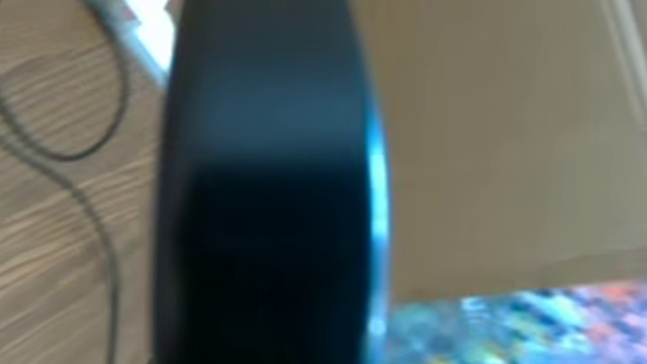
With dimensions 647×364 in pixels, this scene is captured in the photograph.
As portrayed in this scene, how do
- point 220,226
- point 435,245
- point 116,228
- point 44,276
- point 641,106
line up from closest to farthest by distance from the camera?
1. point 220,226
2. point 44,276
3. point 116,228
4. point 641,106
5. point 435,245

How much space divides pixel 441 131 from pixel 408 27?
169mm

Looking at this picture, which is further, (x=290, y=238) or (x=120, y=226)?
(x=120, y=226)

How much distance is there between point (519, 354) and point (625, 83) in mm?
464

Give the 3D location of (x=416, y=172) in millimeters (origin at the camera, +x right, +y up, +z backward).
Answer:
(143, 17, -1119)

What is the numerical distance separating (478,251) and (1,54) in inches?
32.28

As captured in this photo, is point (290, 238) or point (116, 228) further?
point (116, 228)

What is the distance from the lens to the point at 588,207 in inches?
41.85

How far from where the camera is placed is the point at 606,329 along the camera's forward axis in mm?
1123

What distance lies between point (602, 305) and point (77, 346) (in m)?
0.84

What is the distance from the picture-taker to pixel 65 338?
0.53 m

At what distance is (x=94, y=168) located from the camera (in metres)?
0.60

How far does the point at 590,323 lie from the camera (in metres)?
1.13

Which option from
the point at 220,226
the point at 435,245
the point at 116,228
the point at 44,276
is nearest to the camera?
the point at 220,226

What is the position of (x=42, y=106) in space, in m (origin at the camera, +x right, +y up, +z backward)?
(-0.247, 0.066, -0.558)

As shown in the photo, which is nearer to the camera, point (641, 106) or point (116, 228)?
point (116, 228)

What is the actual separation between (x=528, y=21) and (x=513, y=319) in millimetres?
476

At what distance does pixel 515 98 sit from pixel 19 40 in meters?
0.73

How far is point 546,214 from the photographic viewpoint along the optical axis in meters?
1.08

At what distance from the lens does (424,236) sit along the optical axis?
1152 mm

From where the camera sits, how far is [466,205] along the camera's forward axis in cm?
111.3

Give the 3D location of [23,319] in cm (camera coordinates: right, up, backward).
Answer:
(-23.2, -10.8, -49.9)

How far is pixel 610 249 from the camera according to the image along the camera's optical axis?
107.3 cm
